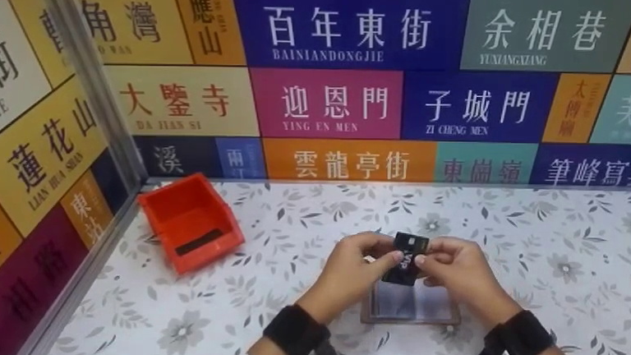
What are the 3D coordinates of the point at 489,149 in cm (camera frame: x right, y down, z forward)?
(39.2, -6.4, 92.9)

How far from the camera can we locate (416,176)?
98.8cm

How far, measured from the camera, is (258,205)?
949 millimetres

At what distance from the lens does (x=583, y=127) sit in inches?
33.87

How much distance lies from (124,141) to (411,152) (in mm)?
635

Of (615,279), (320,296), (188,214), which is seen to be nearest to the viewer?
(320,296)

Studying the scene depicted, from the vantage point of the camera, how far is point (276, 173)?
1.041m

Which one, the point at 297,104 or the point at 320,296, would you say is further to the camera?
the point at 297,104

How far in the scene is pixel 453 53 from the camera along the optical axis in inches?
31.38

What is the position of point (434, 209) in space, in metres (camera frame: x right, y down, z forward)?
(0.251, 0.067, 0.893)

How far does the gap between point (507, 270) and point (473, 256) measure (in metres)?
0.199

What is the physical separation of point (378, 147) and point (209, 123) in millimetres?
374

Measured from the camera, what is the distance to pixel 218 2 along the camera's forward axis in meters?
0.803

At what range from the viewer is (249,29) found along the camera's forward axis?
0.826m

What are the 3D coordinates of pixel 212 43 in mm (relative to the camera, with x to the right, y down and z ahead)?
(-192, -255, 859)

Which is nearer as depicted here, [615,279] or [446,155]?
[615,279]

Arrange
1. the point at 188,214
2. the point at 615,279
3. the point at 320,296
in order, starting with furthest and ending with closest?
the point at 188,214
the point at 615,279
the point at 320,296

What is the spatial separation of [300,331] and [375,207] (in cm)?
40.8

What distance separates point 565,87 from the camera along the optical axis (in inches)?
31.89

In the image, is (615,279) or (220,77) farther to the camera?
(220,77)

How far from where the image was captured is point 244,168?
1.053m

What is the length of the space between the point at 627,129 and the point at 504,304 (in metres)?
0.581

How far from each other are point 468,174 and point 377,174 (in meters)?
0.212
